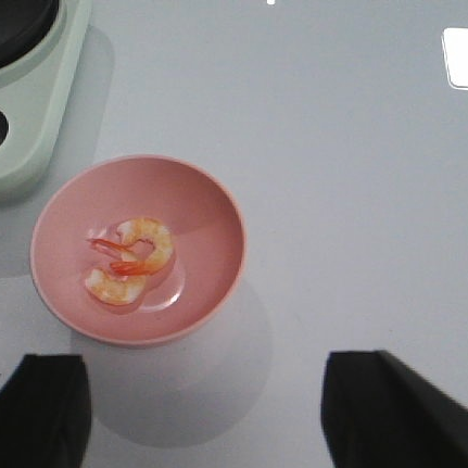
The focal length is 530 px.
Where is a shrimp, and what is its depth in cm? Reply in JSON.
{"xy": [150, 230], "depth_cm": 37.9}
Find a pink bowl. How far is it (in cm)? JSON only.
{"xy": [167, 189], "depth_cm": 37.2}
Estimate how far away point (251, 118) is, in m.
0.453
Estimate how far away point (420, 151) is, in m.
0.434
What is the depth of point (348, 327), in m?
0.362
